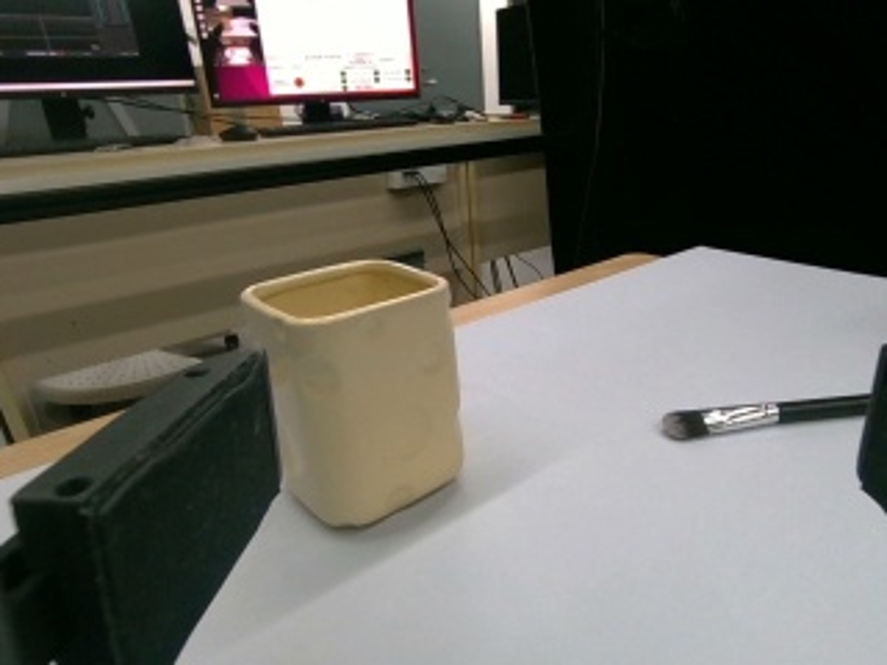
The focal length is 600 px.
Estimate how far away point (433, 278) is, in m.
0.292
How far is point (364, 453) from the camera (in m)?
0.275
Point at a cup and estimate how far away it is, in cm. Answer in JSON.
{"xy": [361, 389], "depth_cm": 26.3}
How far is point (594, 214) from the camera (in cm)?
168.0
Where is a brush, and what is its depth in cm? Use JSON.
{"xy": [763, 414], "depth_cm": 35.7}
